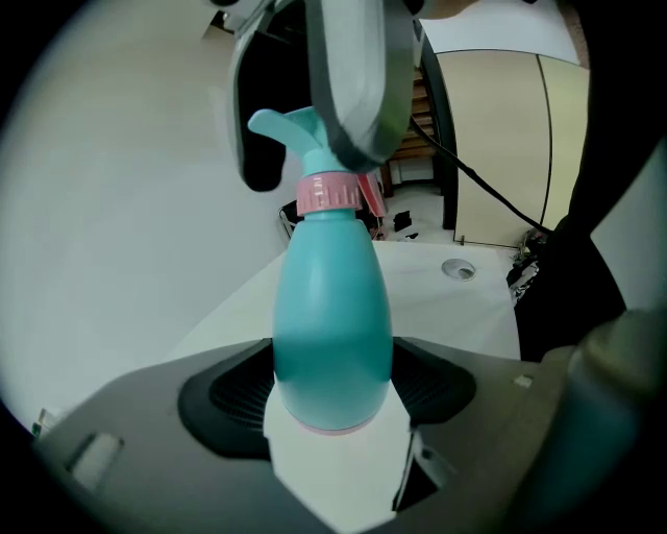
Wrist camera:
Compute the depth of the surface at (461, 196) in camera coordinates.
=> Approx. 1164 mm
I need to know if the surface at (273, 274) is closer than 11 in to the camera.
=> No
